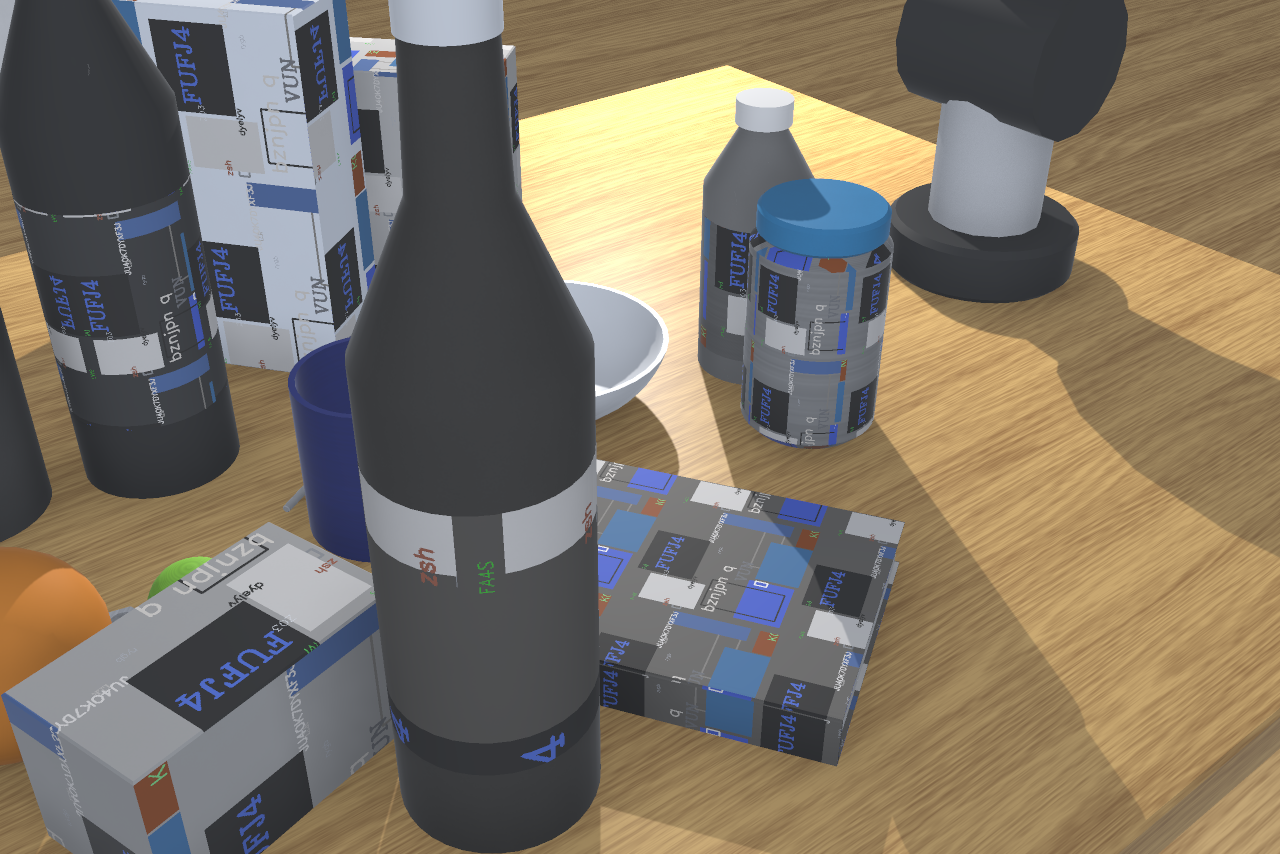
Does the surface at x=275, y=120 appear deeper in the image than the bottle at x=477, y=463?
Yes

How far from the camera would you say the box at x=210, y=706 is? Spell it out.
Forty-five centimetres

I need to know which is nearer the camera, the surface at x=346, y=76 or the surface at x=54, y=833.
The surface at x=54, y=833

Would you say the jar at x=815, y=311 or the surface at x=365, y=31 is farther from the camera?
The surface at x=365, y=31

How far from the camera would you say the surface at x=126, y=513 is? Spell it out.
Sixty-six centimetres

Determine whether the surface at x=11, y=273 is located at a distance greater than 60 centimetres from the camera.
Yes

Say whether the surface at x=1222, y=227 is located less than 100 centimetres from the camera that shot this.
No

